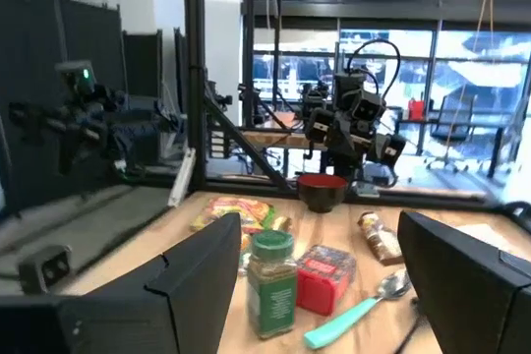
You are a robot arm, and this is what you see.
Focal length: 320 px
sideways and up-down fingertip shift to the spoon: Right: 11.6cm / down: 22.5cm.
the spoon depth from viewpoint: 41.6cm.
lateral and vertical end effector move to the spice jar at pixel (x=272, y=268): Left: 3.5cm / down: 14.1cm.
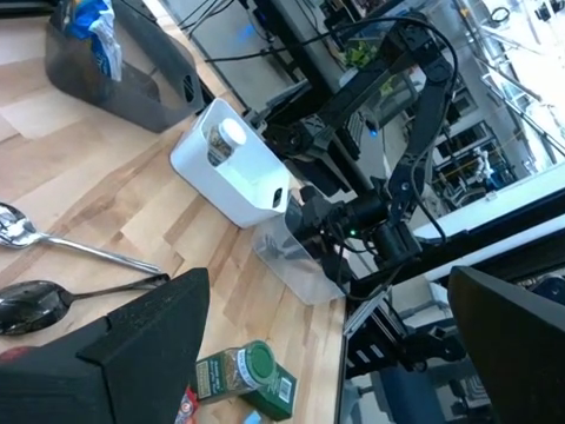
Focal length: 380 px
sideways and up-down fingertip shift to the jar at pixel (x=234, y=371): Left: 7.2cm / down: 22.0cm.
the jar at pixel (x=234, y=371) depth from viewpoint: 37.9cm.
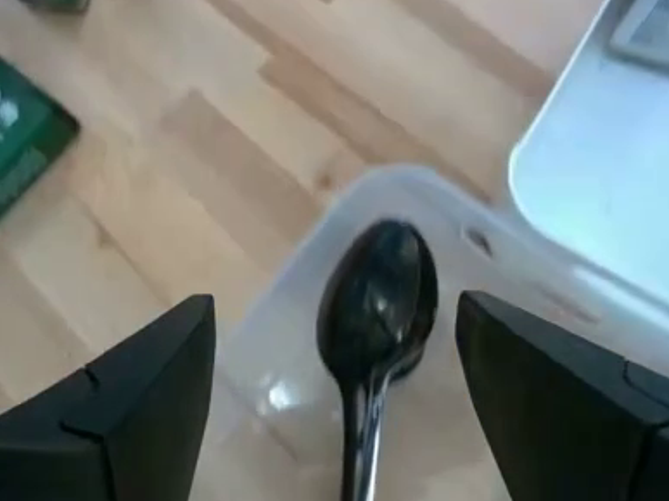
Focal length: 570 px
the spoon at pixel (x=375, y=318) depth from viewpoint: 21.2cm.
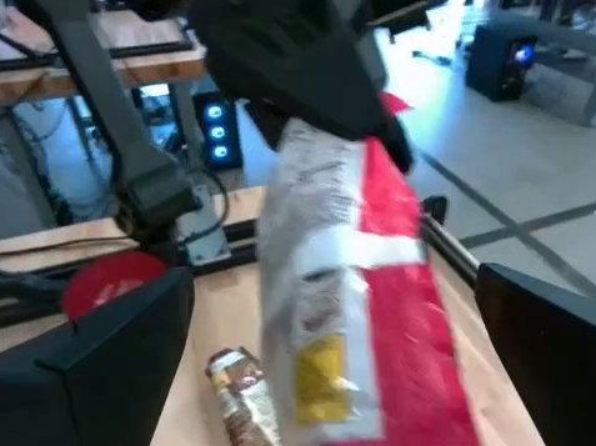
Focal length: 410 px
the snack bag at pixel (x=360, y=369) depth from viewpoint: 6.5cm.
